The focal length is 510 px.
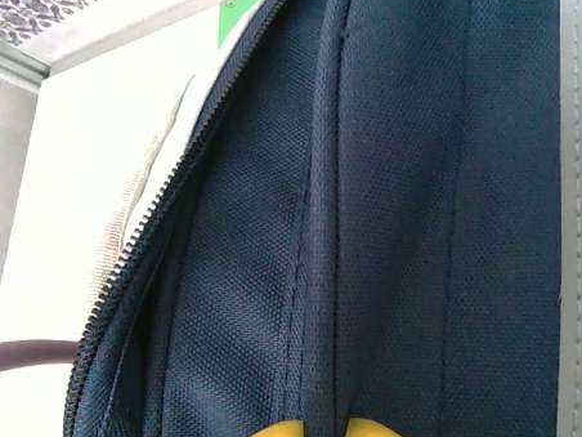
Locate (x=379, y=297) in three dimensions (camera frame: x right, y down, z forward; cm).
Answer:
(1.6, 1.5, 9.3)

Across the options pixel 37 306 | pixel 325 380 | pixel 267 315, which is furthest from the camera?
pixel 37 306

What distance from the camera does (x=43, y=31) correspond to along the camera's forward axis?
74.7 cm

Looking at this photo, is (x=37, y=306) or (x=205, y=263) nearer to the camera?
(x=205, y=263)

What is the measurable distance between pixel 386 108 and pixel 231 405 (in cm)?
6.7

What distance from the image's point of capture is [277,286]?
0.344 feet

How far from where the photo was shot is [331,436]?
7.9 centimetres

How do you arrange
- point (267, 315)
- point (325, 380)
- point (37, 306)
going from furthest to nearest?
point (37, 306), point (267, 315), point (325, 380)

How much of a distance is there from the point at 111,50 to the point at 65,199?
204 millimetres

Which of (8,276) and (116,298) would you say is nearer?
(116,298)

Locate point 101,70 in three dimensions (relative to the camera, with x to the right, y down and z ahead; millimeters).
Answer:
(-251, -195, 701)

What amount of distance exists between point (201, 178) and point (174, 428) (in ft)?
0.183

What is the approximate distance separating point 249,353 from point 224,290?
1.5 cm

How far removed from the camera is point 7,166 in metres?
0.812

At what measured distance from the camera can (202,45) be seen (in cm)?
56.7

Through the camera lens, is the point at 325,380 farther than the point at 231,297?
No

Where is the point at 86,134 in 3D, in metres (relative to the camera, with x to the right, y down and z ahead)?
(-0.264, -0.107, 0.681)

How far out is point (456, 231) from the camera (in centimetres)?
10.9

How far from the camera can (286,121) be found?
0.118 metres

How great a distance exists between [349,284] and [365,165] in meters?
0.022

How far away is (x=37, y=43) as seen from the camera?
77.7cm

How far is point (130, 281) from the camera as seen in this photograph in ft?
0.357

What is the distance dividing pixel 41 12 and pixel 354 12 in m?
0.719
